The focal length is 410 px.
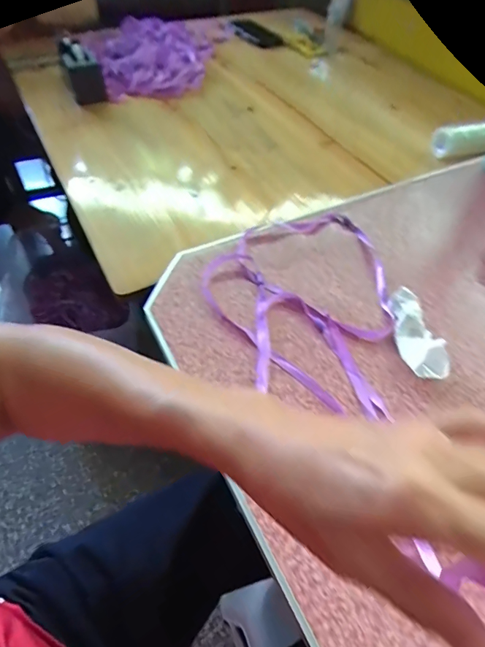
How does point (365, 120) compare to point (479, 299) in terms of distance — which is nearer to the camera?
point (479, 299)

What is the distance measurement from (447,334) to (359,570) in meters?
0.34

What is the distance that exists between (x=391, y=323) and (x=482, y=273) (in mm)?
154

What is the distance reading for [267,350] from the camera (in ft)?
1.38

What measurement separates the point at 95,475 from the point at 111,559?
0.63 metres

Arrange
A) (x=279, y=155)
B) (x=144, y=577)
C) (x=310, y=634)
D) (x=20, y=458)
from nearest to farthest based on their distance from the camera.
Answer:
(x=310, y=634) < (x=144, y=577) < (x=279, y=155) < (x=20, y=458)

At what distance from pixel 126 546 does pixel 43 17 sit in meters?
0.79

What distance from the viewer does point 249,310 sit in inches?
17.70

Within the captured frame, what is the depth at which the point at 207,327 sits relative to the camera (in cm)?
43.3

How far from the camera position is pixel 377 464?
0.569 feet

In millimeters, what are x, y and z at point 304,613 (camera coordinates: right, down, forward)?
(43, 201, 287)

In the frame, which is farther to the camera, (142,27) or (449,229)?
(142,27)

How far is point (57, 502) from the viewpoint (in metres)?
1.01

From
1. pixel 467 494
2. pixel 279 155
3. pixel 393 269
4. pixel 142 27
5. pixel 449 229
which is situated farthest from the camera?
pixel 142 27

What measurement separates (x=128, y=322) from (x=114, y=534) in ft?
1.93

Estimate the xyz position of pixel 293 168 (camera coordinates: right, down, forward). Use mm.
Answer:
(82, -252, 671)

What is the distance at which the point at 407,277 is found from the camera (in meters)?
0.49

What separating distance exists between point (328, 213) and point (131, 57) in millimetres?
489

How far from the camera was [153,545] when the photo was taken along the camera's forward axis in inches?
18.27

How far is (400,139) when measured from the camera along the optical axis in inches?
29.66

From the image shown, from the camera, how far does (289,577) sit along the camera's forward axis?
0.982 feet

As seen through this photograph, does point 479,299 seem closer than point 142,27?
Yes

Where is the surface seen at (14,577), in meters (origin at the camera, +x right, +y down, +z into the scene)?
(-0.249, 0.277, 0.451)
